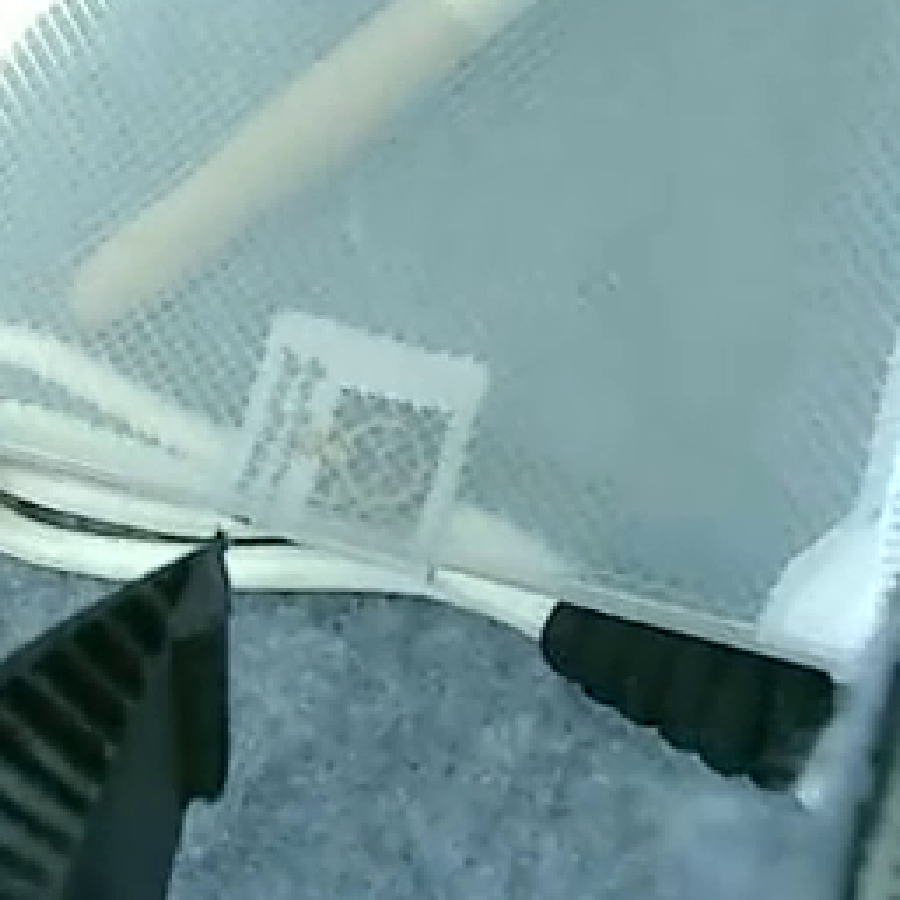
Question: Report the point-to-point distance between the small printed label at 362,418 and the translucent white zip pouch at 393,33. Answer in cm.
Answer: 4.6

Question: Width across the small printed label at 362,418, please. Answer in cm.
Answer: 2.6

